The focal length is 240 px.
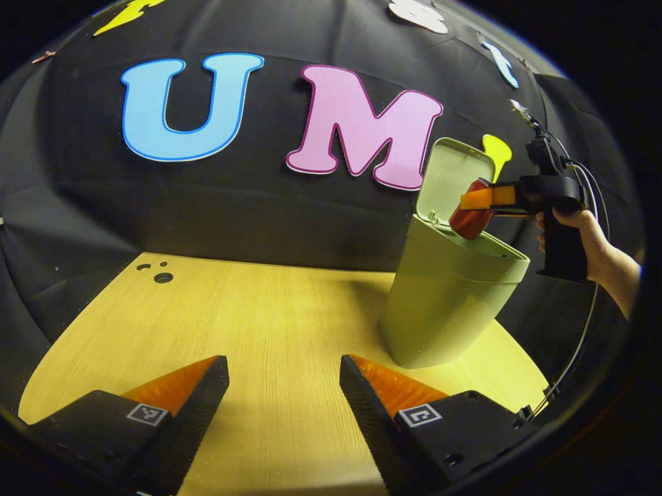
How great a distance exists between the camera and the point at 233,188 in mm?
502

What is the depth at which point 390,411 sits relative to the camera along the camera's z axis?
0.273 feet

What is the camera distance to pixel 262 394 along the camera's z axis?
0.297 metres

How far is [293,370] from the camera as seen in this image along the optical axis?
361 mm

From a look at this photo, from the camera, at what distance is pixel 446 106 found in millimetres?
472

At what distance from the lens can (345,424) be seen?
0.884ft

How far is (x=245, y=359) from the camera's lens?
0.357 m

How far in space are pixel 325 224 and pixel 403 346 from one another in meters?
0.380

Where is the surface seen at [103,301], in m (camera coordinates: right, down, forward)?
(-0.528, 0.144, 0.353)

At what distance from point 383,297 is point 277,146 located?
0.520 m

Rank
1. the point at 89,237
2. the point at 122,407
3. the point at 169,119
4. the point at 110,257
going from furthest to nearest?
the point at 110,257 → the point at 89,237 → the point at 169,119 → the point at 122,407

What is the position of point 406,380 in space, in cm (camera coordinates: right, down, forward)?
(4.8, 8.5, 11.3)

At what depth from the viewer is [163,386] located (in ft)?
0.264

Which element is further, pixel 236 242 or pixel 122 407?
pixel 236 242

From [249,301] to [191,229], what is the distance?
0.271 m

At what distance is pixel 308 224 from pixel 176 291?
0.386 metres

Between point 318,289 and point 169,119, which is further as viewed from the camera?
point 318,289

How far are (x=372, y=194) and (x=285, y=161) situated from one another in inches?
9.05

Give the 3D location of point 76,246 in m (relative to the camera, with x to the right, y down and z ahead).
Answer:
(-0.744, -0.017, 0.399)

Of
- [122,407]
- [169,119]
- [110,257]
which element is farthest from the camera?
[110,257]

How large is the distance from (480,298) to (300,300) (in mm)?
407

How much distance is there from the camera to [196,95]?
344mm

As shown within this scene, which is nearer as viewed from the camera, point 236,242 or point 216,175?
point 216,175
